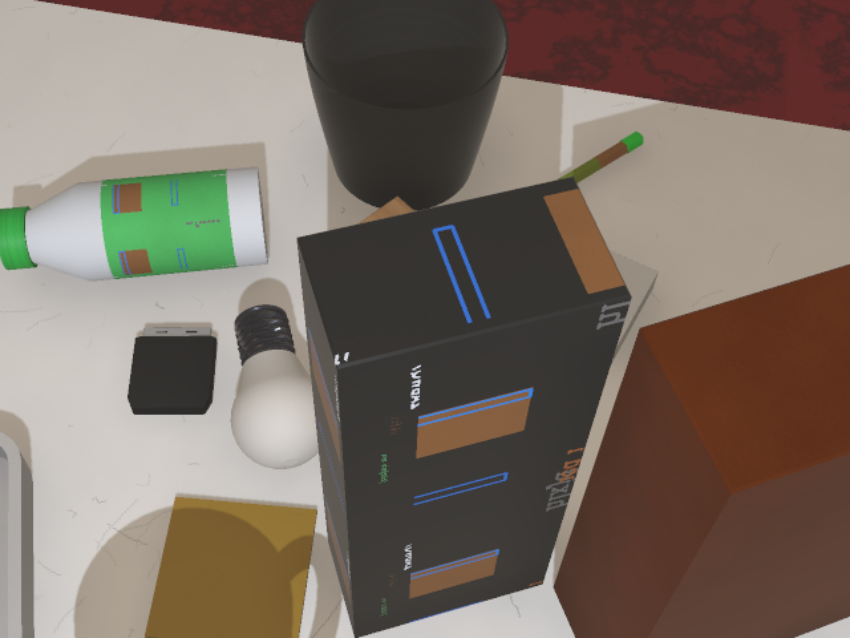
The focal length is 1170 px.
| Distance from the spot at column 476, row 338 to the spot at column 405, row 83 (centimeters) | 35.8 |
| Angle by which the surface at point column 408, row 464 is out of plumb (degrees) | 0 |
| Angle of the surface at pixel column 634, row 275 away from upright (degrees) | 90 |
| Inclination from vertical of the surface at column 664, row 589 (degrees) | 0 |
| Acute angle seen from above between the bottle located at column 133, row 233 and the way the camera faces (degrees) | 79 |
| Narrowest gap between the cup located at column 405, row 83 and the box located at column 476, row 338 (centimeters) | 15.5 |
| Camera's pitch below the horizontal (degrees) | 57 |
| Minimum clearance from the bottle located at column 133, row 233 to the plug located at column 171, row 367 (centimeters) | 2.6 |
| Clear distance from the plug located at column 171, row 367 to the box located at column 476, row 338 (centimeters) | 8.6 |
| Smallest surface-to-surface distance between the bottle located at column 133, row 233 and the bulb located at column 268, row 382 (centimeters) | 3.5 |
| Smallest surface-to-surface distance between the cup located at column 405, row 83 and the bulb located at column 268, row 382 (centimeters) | 8.8 |
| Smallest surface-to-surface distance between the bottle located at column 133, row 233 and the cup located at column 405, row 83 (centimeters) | 3.9 |
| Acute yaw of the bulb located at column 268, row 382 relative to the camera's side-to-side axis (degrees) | 76 |
